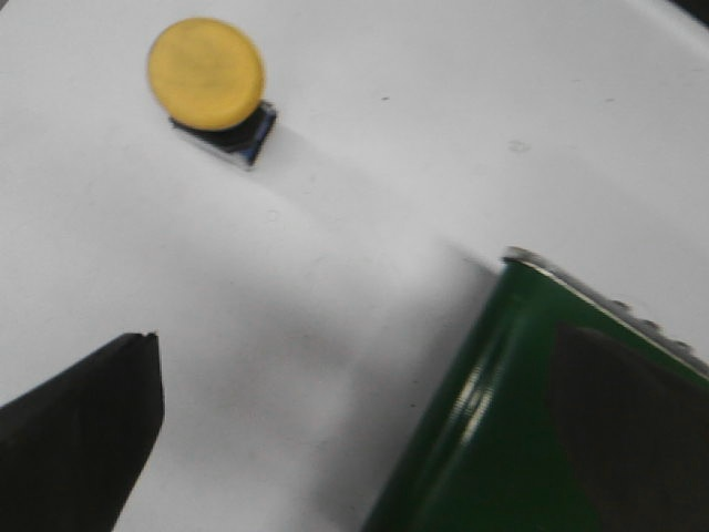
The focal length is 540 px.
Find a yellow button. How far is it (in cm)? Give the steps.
Location: (205, 69)
Edge pixels: (149, 74), (263, 74)
Size in the image = 263 − 149 = 114 px
Physical size ≈ 3.6 cm
Depth = focal length × physical size / size in the image = 540 × 3.6 / 114 = 17.1 cm
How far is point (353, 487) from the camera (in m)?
0.25
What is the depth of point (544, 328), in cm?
19.1
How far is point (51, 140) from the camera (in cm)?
24.1
